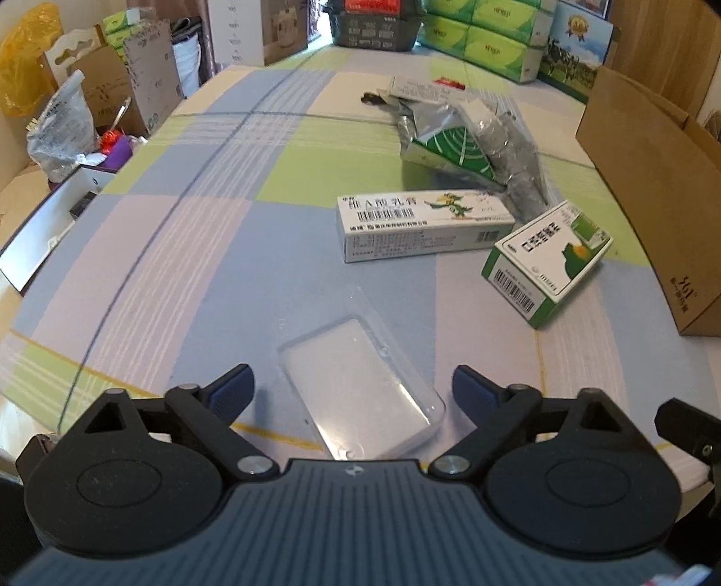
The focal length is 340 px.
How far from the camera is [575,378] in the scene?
17.4 centimetres

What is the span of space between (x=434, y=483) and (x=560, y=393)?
6.30 inches

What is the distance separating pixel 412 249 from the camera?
22.4 centimetres

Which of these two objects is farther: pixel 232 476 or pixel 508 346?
pixel 508 346

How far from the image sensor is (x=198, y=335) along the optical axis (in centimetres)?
18.5

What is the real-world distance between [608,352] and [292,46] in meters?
0.65

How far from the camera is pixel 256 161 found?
298 millimetres

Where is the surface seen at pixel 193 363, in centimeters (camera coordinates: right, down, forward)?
(-9.2, 4.4, 17.4)

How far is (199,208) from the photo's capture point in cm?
25.4

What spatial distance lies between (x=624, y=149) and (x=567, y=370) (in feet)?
0.95

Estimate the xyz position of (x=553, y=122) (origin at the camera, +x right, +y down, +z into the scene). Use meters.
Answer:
(0.307, -0.254, 0.407)

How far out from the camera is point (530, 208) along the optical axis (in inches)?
9.69

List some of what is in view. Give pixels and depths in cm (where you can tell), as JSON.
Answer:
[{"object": "white carton", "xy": [424, 226], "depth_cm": 21.1}, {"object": "counter", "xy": [189, 253], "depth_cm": 22.4}, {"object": "clear plastic case", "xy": [361, 392]}, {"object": "foil pouches", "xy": [469, 144], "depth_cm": 25.0}]

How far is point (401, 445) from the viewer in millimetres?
153

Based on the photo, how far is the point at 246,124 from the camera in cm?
34.5

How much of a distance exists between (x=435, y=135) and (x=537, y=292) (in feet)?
0.48

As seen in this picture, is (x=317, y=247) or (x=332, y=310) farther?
(x=317, y=247)

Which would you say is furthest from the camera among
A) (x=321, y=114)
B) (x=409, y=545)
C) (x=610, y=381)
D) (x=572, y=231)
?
(x=321, y=114)
